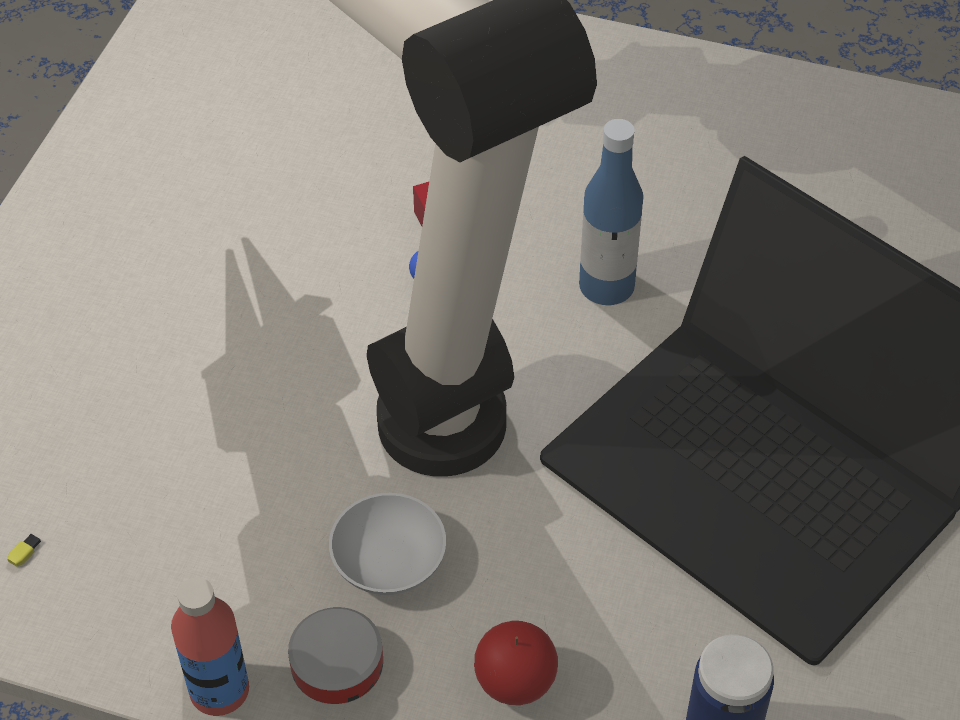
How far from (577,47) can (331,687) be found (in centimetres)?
63.3

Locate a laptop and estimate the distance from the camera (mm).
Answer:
[787, 419], 1806 mm

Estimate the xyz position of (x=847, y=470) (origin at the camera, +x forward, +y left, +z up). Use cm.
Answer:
(176.8, -36.1, -10.9)

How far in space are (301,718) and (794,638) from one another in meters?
0.46

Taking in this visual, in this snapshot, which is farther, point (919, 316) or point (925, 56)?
point (925, 56)

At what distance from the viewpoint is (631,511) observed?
174.0 centimetres

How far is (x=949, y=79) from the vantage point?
3010mm

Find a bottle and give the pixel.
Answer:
(611, 221)

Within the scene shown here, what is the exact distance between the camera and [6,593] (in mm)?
1700

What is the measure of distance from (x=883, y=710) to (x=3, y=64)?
2.01 meters

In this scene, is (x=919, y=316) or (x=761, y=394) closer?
(x=919, y=316)

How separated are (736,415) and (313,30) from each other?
2.463 ft

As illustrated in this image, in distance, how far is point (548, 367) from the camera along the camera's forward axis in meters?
1.86

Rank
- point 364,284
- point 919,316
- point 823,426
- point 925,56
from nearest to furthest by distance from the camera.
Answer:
1. point 919,316
2. point 823,426
3. point 364,284
4. point 925,56

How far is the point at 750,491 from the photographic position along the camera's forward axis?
69.01 inches

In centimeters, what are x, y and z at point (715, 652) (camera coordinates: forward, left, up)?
(152.2, -19.9, -24.7)

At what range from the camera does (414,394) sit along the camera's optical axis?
5.520ft

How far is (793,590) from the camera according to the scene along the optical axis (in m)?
1.69

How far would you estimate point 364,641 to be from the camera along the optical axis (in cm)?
162.7
